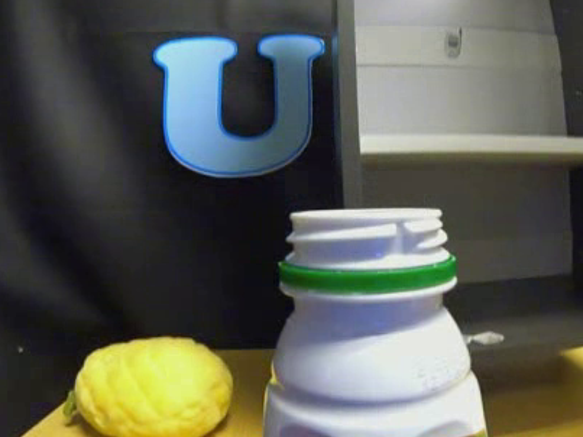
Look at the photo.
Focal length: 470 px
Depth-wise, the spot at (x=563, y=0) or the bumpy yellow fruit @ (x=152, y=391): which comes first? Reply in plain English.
Of the spot at (x=563, y=0) and the bumpy yellow fruit @ (x=152, y=391), the lower depth value goes to the bumpy yellow fruit @ (x=152, y=391).
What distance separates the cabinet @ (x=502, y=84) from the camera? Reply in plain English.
The depth at the cabinet @ (x=502, y=84) is 62.0 cm.
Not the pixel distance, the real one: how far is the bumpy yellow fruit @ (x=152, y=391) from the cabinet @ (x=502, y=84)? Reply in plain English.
The direct distance between the bumpy yellow fruit @ (x=152, y=391) and the cabinet @ (x=502, y=84) works out to 65.4 cm.
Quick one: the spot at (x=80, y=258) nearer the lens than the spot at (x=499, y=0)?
no
